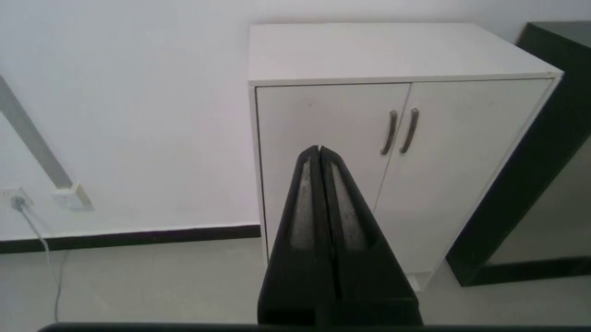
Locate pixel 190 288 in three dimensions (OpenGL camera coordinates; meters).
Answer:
(-0.306, -0.349, -0.893)

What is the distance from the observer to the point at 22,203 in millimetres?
826

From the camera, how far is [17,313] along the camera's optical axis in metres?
0.84

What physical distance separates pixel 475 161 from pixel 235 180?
1.877ft

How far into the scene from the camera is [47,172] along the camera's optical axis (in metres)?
0.74

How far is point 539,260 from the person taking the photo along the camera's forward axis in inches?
34.50

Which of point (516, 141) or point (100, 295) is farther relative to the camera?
point (100, 295)

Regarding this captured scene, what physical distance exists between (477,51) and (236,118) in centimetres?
48.8

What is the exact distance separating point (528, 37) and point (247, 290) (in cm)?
92.5

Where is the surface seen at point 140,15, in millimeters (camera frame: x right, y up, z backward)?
(-278, 279, -548)

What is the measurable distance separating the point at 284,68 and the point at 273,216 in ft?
0.91

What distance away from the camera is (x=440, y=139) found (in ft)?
1.62

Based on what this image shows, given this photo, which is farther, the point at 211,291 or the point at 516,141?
the point at 211,291

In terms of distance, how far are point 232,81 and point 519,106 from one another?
51.9 centimetres

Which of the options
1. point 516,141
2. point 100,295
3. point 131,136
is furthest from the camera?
point 100,295

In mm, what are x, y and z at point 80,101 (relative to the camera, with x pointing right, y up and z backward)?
(-455, 144, -644)

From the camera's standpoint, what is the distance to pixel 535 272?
92.5 cm

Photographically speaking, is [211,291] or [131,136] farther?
[211,291]

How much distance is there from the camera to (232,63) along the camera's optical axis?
620 millimetres

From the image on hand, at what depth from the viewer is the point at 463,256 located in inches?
34.62

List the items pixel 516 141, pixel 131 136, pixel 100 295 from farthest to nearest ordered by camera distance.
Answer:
pixel 100 295 > pixel 131 136 > pixel 516 141

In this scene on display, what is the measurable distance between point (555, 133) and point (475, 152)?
19.9cm

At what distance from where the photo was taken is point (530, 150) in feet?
2.07
